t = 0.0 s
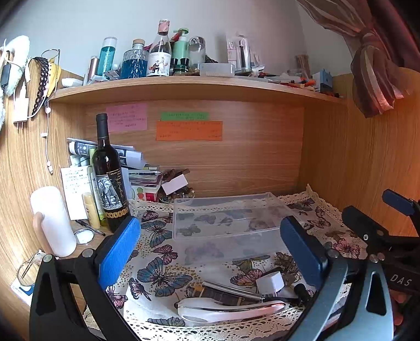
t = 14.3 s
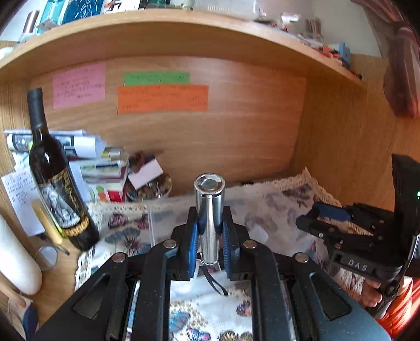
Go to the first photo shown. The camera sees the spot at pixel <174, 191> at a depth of 46.6 centimetres.
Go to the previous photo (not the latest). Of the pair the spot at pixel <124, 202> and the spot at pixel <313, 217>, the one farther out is the spot at pixel <313, 217>.
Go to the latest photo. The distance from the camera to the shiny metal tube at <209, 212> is 9.6 centimetres.
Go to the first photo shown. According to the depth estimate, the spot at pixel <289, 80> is 30.9 centimetres from the camera.
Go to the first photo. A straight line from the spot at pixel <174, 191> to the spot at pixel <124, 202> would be 15.1 centimetres long.
